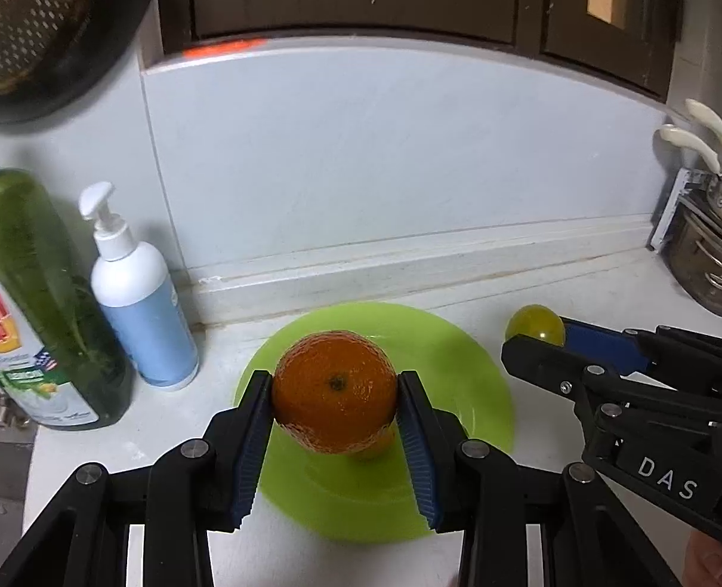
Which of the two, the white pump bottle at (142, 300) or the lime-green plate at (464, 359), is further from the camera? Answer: the lime-green plate
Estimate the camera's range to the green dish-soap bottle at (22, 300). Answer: ~154 millimeters
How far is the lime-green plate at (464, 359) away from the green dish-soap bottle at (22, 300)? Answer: ~345 millimeters
